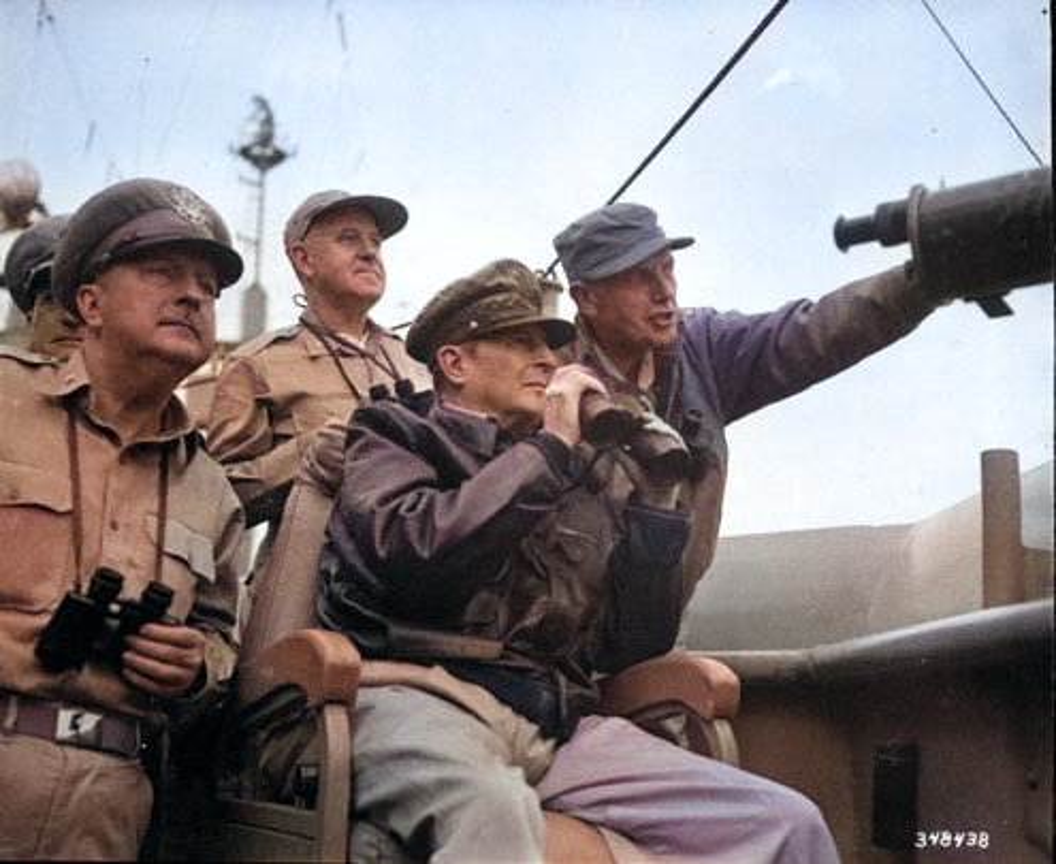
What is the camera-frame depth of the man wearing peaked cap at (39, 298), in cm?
227.7
